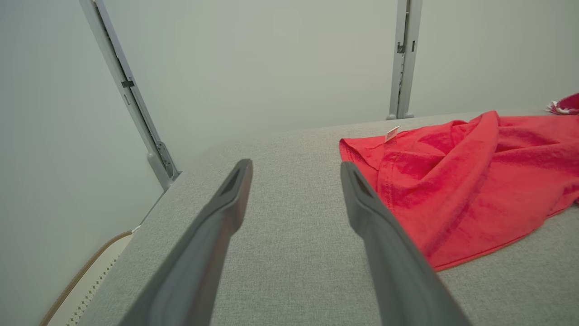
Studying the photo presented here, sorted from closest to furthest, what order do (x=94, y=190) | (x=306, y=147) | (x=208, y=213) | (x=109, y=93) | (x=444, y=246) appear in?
(x=208, y=213) → (x=444, y=246) → (x=306, y=147) → (x=94, y=190) → (x=109, y=93)

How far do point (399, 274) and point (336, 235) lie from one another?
20.5 cm

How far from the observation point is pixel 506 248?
21.3 cm

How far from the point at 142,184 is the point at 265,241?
693 millimetres

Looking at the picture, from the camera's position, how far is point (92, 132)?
584mm

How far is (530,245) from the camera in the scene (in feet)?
0.69

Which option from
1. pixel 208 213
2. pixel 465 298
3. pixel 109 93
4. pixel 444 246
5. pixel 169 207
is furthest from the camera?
pixel 109 93

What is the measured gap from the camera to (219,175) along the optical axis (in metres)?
0.40

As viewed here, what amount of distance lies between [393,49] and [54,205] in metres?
1.06

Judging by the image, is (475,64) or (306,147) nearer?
(306,147)

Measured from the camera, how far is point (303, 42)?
75.4cm

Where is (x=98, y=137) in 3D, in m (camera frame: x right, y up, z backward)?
(-0.535, 0.053, -0.603)

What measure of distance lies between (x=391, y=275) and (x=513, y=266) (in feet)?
0.80

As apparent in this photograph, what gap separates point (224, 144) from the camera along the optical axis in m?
0.54

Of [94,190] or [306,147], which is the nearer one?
[306,147]

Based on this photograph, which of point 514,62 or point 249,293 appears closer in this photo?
point 249,293

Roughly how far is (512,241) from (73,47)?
93.8 centimetres

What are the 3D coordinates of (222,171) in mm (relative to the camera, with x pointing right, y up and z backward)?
(-124, -28, -413)

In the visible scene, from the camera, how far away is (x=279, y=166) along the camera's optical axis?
390 mm

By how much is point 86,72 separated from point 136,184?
1.175ft

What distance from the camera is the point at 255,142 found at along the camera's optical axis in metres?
0.50

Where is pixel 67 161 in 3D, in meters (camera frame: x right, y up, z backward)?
(-0.535, -0.011, -0.511)

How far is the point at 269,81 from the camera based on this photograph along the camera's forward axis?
81.6 cm
